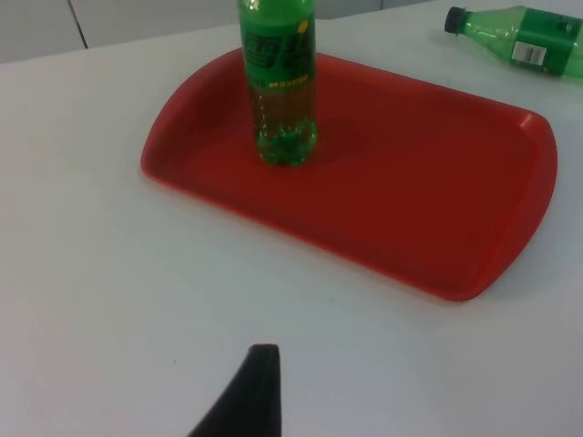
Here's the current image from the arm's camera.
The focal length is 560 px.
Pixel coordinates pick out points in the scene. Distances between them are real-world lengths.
Checking: how far is the point at (538, 180) from the point at (475, 411)?
It's about 8.9 inches.

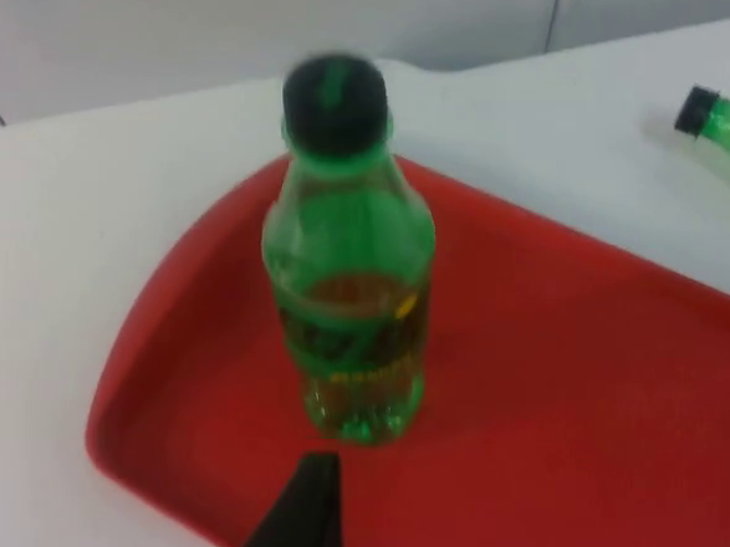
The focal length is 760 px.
Checking: how far is the point at (658, 249) from the point at (253, 127)?
It's about 10.7 inches.

